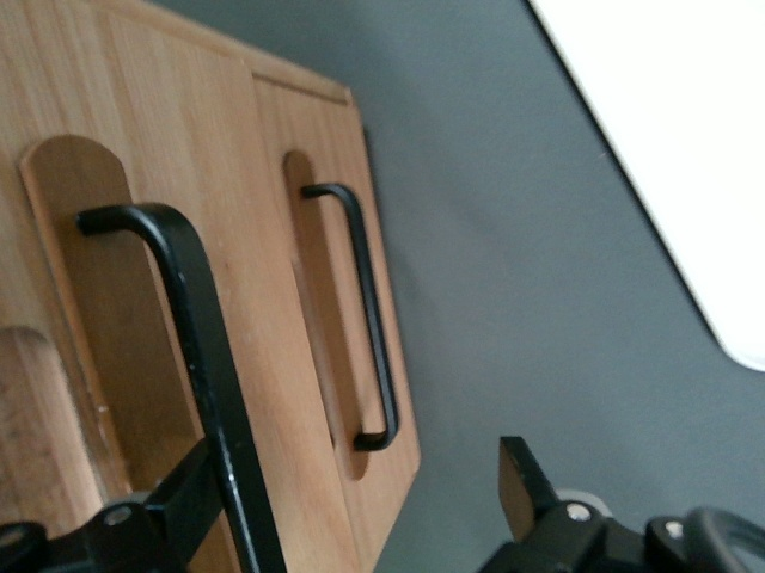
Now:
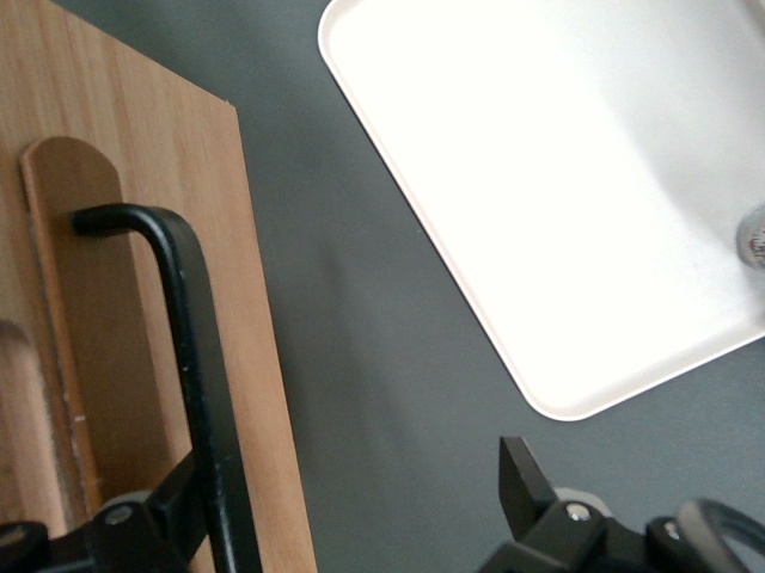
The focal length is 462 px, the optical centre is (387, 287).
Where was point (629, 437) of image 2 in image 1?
out of view
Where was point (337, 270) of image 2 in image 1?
[499, 199]
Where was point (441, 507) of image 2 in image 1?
[601, 452]
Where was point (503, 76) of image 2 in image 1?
out of view
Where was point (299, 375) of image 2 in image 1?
[448, 313]
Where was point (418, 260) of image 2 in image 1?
[599, 187]
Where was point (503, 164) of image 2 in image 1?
[725, 65]
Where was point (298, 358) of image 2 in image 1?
[448, 295]
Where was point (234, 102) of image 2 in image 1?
[381, 3]
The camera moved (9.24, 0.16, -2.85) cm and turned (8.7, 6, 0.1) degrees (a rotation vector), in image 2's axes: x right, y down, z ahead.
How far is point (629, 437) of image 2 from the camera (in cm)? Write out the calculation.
Match in image 1: out of view, so can't triangulate
Estimated depth ≈ 36.0 cm
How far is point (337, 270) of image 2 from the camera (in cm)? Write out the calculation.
Match in image 1: (499, 199)
Lens distortion: small
With the camera's turn undone = (499, 199) rotated by (-8.7, -6, -0.1) degrees = (447, 271)
Disparity in x = 447 - 337 = 110 px
Pixels from centre = 447 - 387 = 60 px
Depth = (focal length × move right - pixels from centre × move ahead) / disparity = (462 × 9.24 - 60 × (-2.85)) / 110 = (4268.88 - (-171)) / 110 = 4439.88 / 110 = 40.4 cm
